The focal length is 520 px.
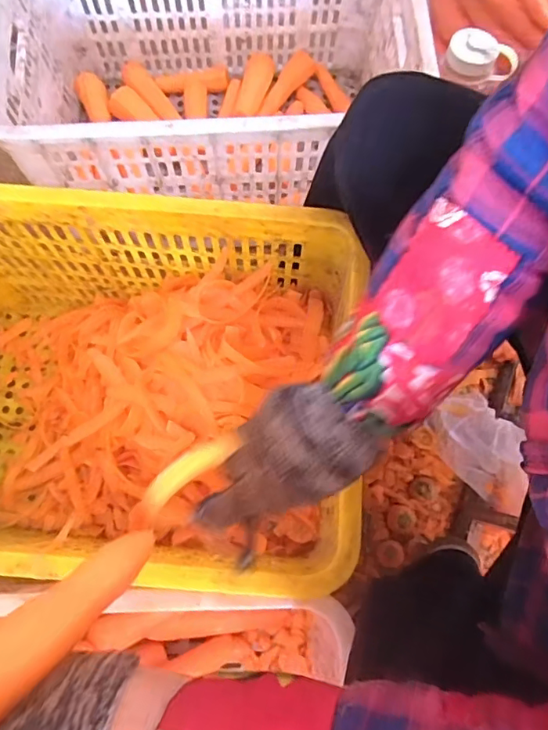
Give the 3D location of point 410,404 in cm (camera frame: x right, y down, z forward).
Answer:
(8.8, 2.5, 33.6)

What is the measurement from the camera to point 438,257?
29.9cm

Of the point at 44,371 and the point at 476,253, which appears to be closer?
the point at 476,253

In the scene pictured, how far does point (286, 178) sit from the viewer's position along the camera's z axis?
2.284 feet

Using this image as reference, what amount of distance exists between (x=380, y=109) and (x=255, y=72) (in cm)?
60.2

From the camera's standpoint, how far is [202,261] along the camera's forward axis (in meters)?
0.62

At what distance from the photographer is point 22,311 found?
78.6cm

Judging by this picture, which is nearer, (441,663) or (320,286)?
(441,663)

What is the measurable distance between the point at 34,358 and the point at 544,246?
696 mm

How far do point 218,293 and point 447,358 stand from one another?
35.1cm

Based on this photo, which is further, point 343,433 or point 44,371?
point 44,371

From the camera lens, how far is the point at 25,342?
766 mm

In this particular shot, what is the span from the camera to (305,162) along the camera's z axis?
0.67 m

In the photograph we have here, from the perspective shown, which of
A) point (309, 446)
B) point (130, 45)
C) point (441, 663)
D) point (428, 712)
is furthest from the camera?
point (130, 45)

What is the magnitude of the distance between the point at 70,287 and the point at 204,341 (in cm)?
25.0

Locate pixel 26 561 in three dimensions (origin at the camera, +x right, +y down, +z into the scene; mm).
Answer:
(-205, 162, 429)

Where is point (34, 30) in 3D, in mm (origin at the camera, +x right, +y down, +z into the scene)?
(-326, -455, 720)

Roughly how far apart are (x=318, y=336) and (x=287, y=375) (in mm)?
71

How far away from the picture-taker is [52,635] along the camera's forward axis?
0.27m

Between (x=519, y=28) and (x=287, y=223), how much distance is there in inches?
21.00

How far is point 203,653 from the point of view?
0.65m

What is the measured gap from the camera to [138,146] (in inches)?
24.18

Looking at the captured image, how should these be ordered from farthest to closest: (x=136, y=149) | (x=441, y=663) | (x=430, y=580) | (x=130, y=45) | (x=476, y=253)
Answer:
(x=130, y=45) > (x=136, y=149) > (x=430, y=580) > (x=441, y=663) > (x=476, y=253)
